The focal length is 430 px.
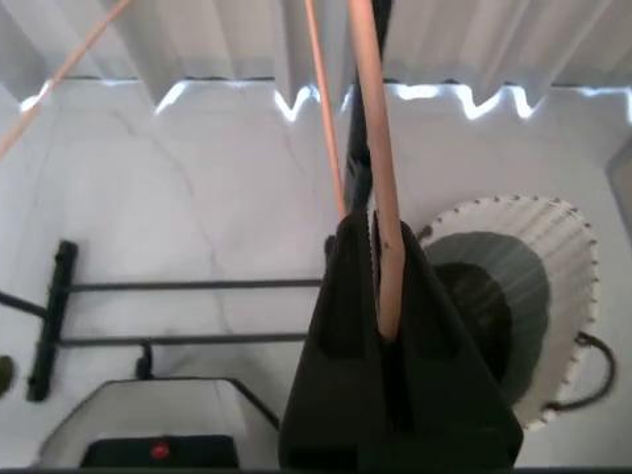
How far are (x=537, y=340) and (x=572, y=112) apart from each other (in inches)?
36.10

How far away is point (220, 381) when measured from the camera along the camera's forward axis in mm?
810

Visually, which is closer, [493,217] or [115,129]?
[493,217]

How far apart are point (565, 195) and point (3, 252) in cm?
161.8

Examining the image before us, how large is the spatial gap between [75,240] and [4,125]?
465mm

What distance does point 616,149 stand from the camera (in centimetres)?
131.4

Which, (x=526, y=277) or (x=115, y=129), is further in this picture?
(x=115, y=129)

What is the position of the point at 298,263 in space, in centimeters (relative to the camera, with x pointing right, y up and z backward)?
(-4.7, -7.4, -117.5)

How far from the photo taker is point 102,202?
1239mm

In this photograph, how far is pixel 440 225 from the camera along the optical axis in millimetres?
723

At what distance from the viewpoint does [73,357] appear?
42.62 inches

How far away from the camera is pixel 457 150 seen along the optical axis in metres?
1.31

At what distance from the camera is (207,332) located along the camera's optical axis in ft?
3.63

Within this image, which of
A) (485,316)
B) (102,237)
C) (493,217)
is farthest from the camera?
(102,237)

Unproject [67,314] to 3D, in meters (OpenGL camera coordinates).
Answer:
(-0.641, -0.200, -1.122)

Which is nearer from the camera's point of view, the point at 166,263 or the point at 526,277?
the point at 526,277

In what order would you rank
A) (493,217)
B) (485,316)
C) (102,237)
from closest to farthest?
(493,217) → (485,316) → (102,237)

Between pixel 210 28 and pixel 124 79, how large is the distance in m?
0.37

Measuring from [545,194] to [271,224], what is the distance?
824 mm

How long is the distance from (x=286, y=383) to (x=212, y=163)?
667 mm

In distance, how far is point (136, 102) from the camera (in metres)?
1.35

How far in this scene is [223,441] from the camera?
2.445 feet

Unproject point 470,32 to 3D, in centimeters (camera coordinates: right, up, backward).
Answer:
(43.9, 58.0, -117.8)
